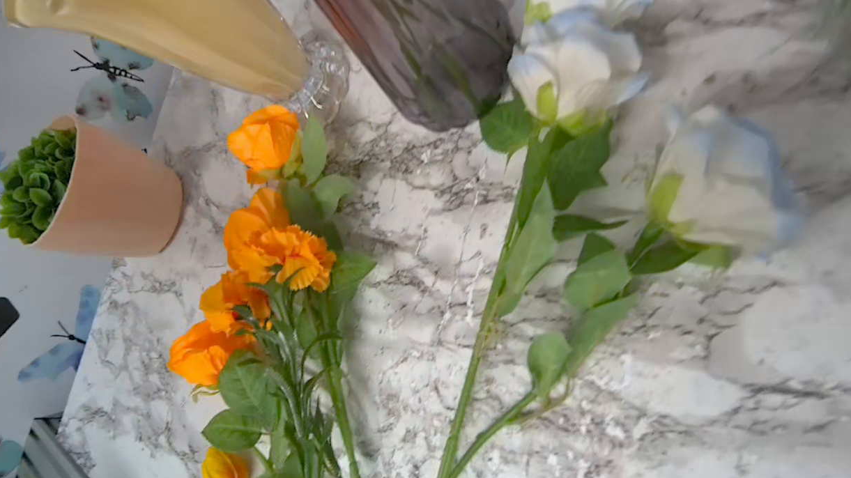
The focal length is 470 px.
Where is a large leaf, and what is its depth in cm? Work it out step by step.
Location: (532, 251)
Opposite edges: (498, 316), (553, 209)
Span in the image = sqrt((553 - 498)^2 + (316 - 209)^2) = 120 px
Physical span: about 6.6 cm
Depth = focal length * physical span / span in the image = 470 * 6.6 / 120 = 25.9 cm
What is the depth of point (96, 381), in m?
0.584
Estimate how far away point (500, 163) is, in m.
0.339
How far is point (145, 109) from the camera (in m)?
0.694
